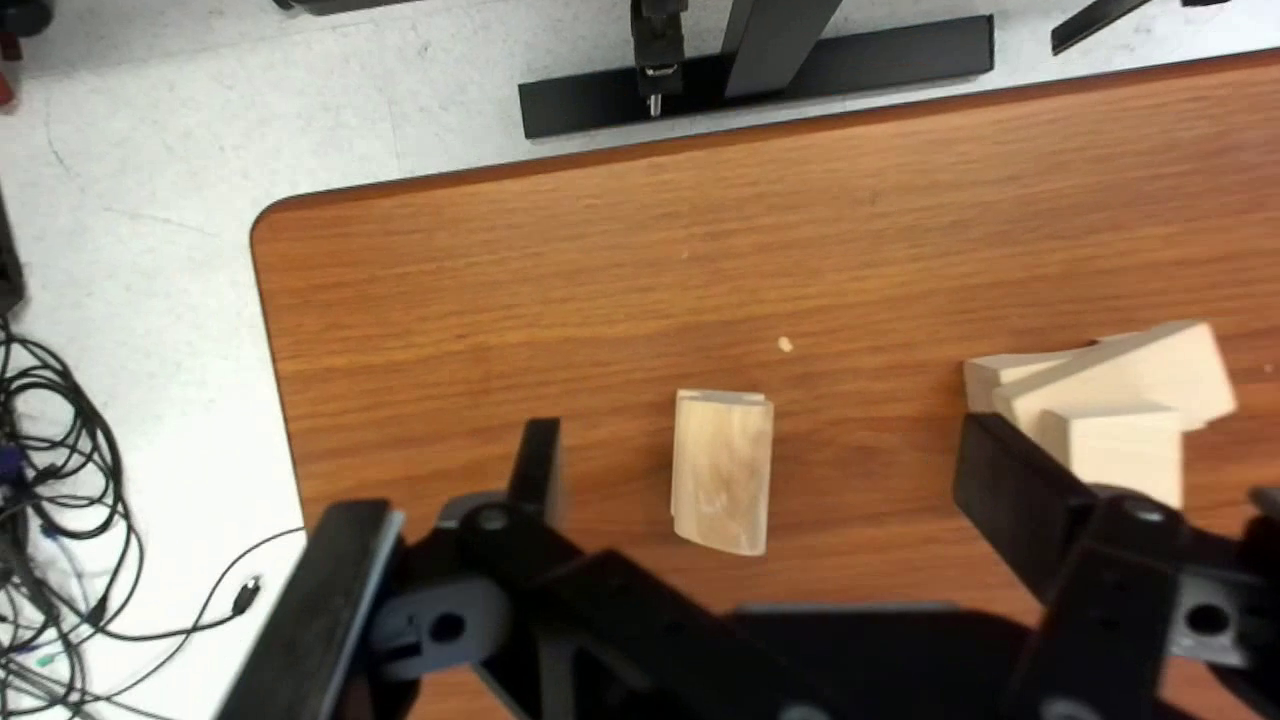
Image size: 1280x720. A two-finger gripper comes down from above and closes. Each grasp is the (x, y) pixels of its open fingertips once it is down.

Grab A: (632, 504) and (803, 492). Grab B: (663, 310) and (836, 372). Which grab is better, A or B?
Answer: A

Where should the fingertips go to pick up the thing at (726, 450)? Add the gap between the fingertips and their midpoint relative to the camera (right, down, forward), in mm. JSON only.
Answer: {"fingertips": [[646, 451], [792, 460]], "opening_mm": 54, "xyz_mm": [29, 35, 273]}

